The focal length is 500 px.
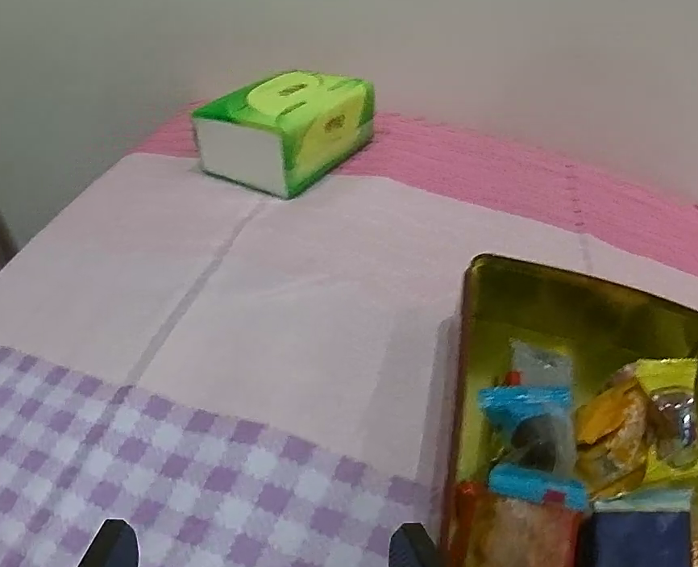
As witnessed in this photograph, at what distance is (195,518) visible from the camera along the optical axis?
189 mm

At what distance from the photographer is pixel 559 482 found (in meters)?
0.173

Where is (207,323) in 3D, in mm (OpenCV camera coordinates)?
(-82, 22, 279)

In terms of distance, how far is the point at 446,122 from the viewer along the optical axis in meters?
0.505

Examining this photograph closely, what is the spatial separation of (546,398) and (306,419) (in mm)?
114

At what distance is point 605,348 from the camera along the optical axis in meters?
0.282

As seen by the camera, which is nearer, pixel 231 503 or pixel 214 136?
pixel 231 503

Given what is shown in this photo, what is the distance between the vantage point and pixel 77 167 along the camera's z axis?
691mm

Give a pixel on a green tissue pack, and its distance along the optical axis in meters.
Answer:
(284, 131), 0.349 meters

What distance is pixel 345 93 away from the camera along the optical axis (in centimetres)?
40.6

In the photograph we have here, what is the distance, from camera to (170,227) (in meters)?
0.354

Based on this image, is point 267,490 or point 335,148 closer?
point 267,490

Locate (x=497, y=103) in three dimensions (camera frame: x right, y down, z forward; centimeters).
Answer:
(15.6, -19.0, 47.5)

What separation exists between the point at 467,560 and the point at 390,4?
475mm

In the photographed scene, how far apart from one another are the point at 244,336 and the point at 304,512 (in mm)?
110

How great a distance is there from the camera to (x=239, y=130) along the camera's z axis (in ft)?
1.202

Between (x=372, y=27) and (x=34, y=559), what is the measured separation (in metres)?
0.519

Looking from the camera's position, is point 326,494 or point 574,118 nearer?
point 326,494
